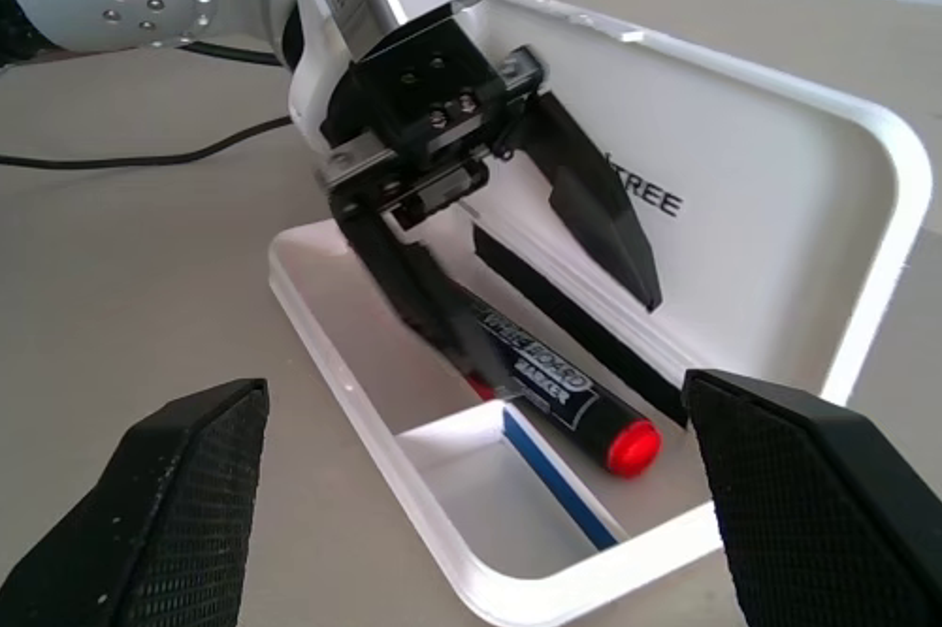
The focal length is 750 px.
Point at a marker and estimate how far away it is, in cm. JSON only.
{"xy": [615, 435], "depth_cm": 23.7}
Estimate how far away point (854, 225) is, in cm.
17.6
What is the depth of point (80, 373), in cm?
29.7
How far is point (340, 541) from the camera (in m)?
0.23
